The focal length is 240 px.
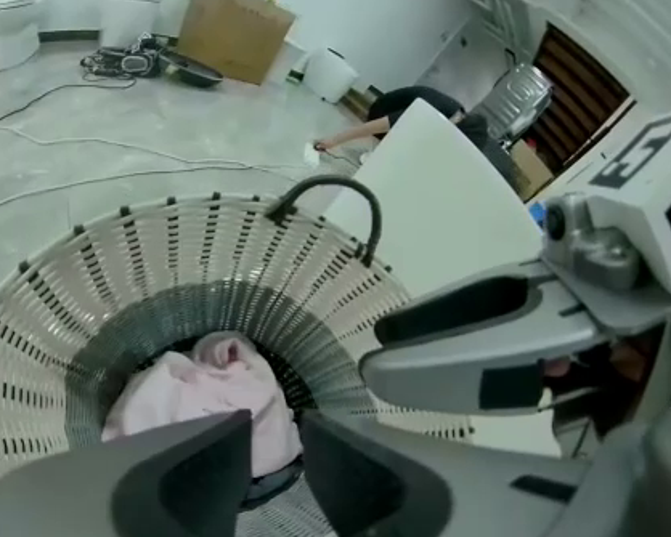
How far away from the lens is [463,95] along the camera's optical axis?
12.502ft

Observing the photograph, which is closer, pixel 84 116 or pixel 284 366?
pixel 284 366

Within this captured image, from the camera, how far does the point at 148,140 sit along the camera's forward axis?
0.680m

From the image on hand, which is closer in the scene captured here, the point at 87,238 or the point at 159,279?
the point at 87,238

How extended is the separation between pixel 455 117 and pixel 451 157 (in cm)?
140.4

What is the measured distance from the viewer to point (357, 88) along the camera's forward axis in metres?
3.241

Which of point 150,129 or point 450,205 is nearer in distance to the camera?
point 450,205

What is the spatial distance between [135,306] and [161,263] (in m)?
0.065

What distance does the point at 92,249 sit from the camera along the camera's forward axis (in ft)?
0.443

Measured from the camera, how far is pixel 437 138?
31.7cm

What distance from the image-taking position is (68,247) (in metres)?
0.115

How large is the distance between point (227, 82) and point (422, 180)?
1827mm

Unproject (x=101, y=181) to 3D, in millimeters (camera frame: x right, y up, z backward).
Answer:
(-661, 280, -485)

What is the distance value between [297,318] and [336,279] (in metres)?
0.098

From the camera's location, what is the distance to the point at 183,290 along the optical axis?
250 millimetres

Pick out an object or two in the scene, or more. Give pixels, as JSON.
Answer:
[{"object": "cloth", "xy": [201, 401]}, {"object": "basket", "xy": [31, 350]}]

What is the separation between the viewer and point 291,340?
0.376m

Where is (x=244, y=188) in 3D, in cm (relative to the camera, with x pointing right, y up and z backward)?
(-32.7, 30.8, -83.8)
